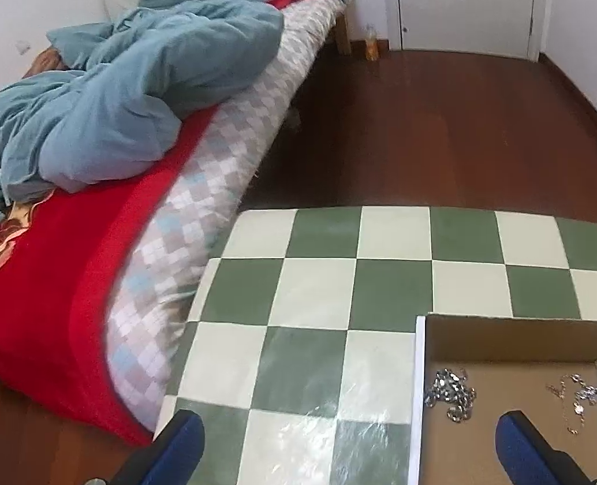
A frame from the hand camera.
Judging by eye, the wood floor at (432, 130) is 124 cm from the camera.
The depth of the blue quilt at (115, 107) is 40 cm.
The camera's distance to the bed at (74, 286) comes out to 36 cm.
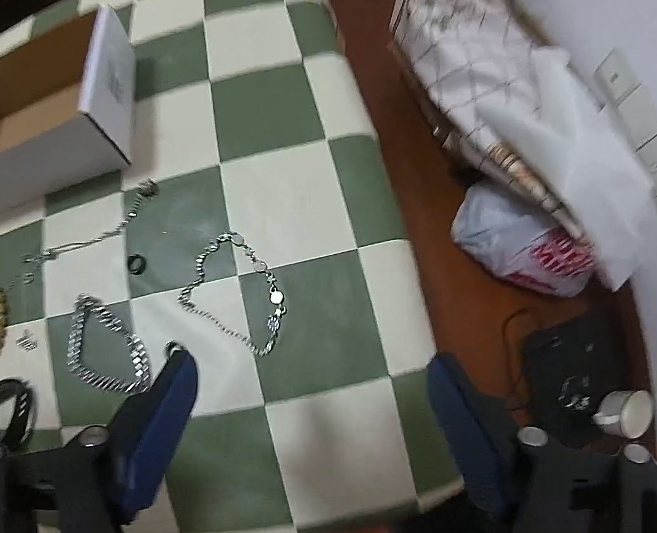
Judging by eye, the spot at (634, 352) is 61 cm from the camera.
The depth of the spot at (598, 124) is 45 cm.
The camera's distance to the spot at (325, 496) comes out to 21 cm.
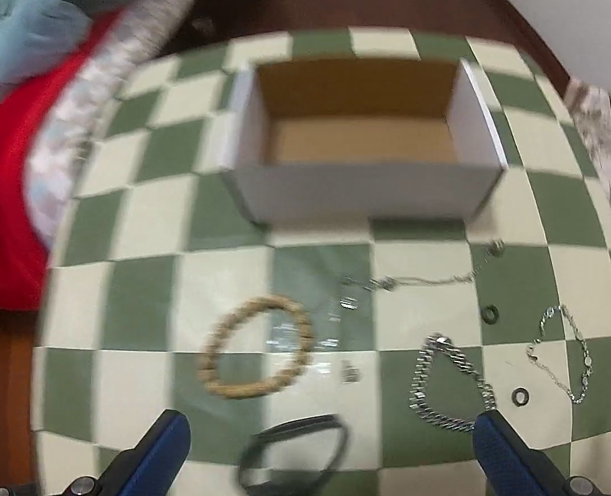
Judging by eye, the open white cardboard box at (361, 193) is 23 cm from the camera.
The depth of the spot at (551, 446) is 17 cm.
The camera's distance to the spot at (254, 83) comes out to 26 cm.
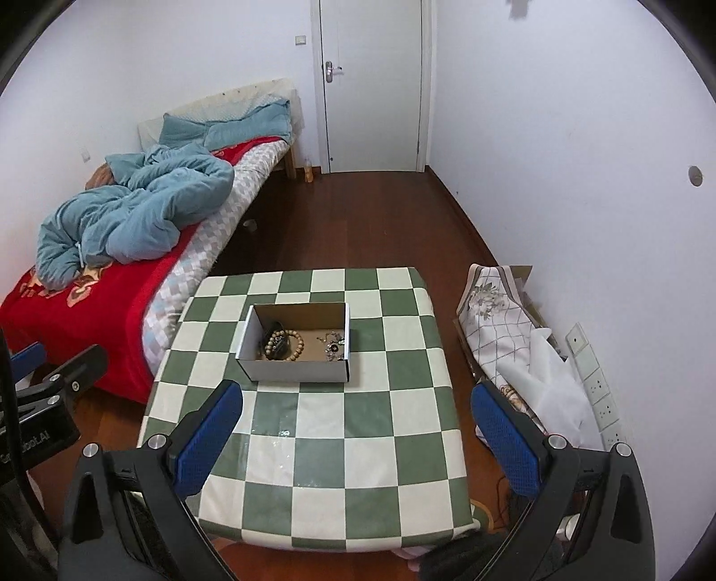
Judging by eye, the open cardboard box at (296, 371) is 43 cm from the camera.
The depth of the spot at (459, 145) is 150 cm.
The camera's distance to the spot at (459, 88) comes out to 128 cm.
